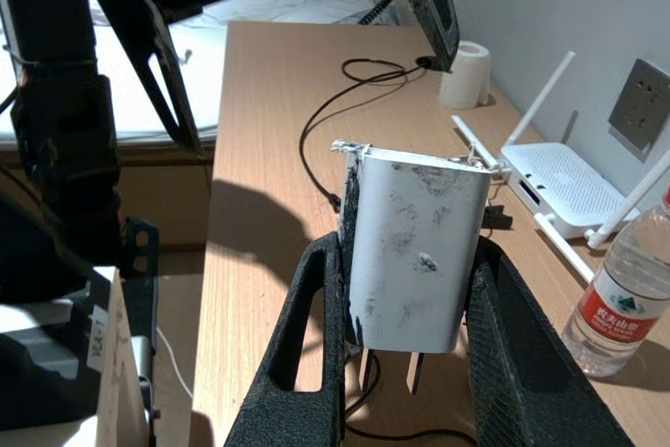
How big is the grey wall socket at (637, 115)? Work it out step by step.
Physical size: about 10.8 cm
Endpoints: (622, 143), (662, 71)
Size in pixels = sqrt((662 - 622)^2 + (143 - 71)^2) = 82 px
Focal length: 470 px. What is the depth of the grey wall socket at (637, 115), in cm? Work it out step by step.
Depth = focal length * physical size / size in pixels = 470 * 10.8 / 82 = 61.9 cm
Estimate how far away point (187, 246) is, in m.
1.604
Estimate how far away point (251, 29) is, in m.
1.185
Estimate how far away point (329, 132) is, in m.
0.799
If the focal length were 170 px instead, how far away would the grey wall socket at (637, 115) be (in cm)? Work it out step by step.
Depth = focal length * physical size / size in pixels = 170 * 10.8 / 82 = 22.4 cm
